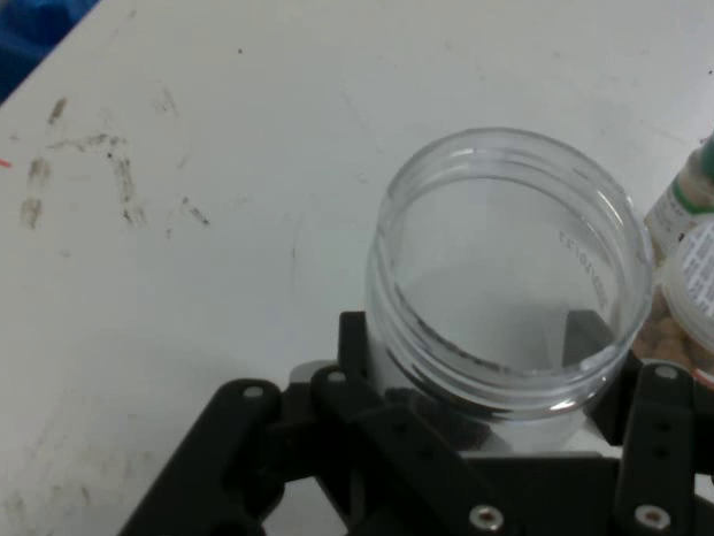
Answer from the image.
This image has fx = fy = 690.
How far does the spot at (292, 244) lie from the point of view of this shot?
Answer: around 413 mm
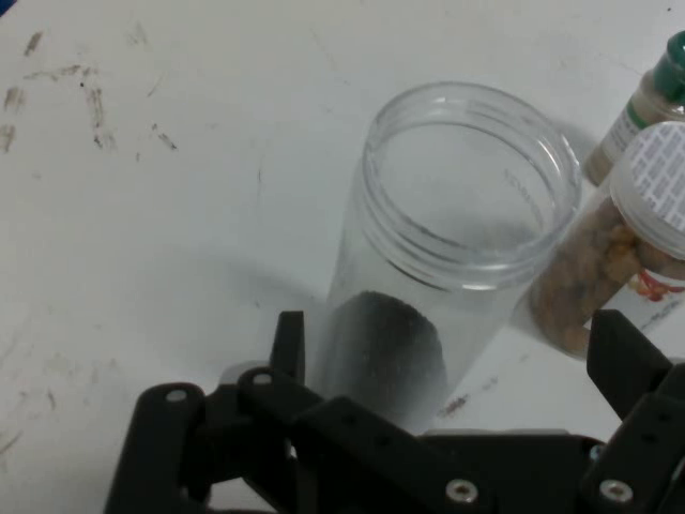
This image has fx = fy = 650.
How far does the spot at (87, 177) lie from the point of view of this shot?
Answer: around 379 mm
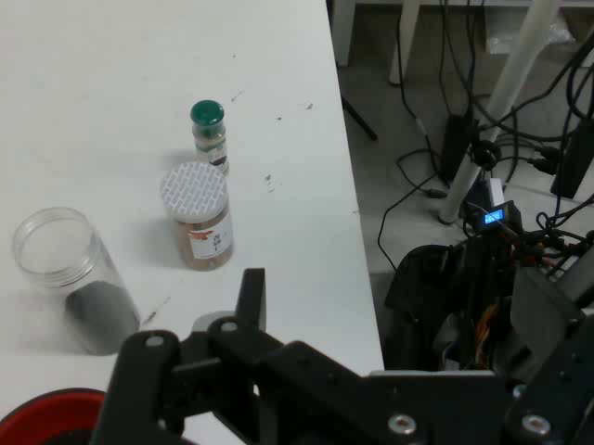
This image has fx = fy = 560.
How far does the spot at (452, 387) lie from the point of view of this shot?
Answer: around 114 mm
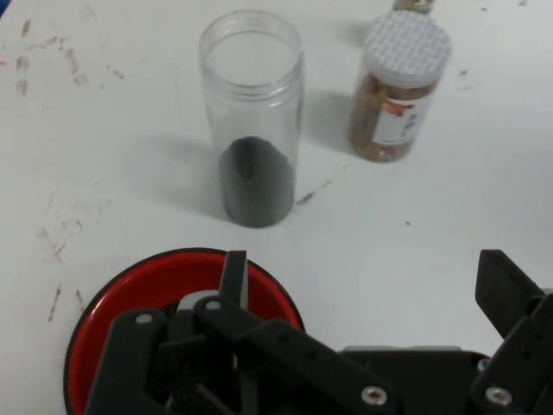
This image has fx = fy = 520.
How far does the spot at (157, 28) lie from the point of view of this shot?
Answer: around 556 mm
